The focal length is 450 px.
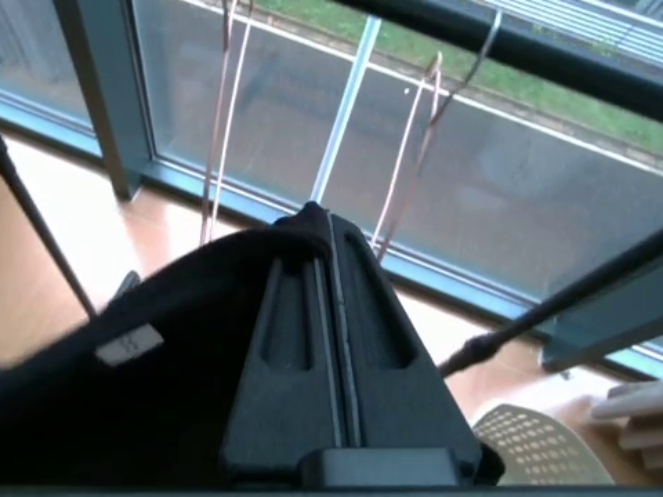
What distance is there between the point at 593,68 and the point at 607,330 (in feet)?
3.030

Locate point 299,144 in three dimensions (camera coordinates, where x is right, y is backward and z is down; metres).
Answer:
(-0.093, -1.264, -0.294)

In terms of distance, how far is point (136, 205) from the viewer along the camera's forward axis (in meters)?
1.439

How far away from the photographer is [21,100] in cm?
145.6

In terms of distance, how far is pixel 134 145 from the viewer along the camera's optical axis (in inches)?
52.06

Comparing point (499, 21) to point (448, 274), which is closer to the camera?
point (499, 21)

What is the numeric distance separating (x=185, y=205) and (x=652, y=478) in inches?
64.81

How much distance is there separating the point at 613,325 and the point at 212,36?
50.62 inches

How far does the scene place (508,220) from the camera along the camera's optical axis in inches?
50.35

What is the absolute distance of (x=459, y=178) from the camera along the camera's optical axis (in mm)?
1201

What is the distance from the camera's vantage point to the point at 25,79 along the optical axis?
4.497 ft

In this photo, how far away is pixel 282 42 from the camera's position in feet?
3.281

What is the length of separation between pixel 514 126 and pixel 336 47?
42.8 cm

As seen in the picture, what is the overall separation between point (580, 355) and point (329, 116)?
0.998 m

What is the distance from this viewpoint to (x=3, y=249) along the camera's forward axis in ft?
4.161

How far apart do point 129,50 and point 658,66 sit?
3.625 feet

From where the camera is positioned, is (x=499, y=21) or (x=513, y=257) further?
(x=513, y=257)

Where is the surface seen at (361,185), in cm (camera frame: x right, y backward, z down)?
(8.4, -132.9, -18.3)

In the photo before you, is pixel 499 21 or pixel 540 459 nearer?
pixel 499 21

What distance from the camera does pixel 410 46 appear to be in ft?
3.087

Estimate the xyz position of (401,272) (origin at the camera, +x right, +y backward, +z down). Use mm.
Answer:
(220, -1470, 79)
